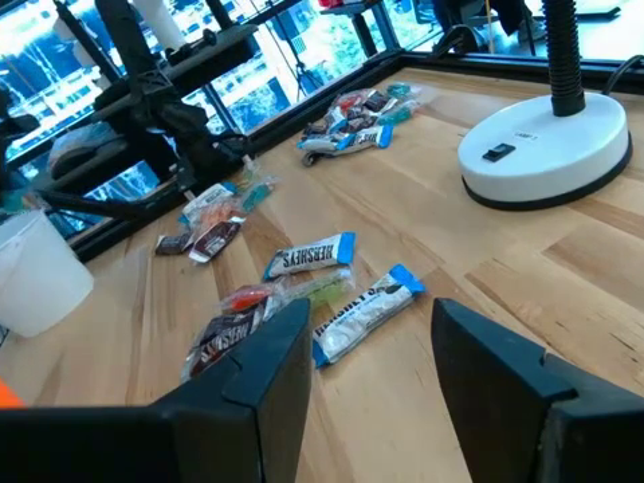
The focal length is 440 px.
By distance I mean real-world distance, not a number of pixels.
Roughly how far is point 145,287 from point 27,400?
15.9 cm

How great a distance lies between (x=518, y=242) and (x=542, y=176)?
1.94 inches

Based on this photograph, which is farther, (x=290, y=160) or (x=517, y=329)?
(x=290, y=160)

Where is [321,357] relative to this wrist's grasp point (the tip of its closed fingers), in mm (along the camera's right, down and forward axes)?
(-14, 58, 181)

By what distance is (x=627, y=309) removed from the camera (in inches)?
8.82

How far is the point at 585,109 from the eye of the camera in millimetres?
332

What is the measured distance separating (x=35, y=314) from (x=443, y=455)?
1.739ft

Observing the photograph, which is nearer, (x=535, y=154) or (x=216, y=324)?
(x=535, y=154)

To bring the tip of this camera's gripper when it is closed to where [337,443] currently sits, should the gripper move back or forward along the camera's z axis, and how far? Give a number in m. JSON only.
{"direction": "forward", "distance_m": 0.133}

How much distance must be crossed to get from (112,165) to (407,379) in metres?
1.089

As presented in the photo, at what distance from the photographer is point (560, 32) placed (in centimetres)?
30.4

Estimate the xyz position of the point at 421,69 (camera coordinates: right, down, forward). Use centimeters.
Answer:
(16.0, -27.5, 68.8)

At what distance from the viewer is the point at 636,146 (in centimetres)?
31.7

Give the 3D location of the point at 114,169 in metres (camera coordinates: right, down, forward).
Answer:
(-0.536, -0.186, 1.137)

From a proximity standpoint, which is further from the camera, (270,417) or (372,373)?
(372,373)

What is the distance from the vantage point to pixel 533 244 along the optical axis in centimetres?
29.1

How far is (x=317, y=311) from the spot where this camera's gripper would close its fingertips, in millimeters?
232

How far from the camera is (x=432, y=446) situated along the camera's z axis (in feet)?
0.709

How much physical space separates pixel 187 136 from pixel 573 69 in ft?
1.767

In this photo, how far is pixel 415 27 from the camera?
3.373m

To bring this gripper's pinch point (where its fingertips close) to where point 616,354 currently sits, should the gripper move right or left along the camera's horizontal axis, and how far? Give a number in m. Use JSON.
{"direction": "right", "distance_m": 0.132}

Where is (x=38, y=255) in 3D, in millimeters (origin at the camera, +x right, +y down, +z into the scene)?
(-329, 16, 510)

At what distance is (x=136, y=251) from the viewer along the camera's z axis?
640 millimetres

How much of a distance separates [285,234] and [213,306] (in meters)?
0.106

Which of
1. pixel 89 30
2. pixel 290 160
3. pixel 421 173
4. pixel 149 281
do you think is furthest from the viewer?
pixel 89 30

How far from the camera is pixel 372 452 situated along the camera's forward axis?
22.8cm

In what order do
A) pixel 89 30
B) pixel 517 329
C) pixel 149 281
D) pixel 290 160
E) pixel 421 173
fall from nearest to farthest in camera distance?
pixel 517 329
pixel 421 173
pixel 149 281
pixel 290 160
pixel 89 30
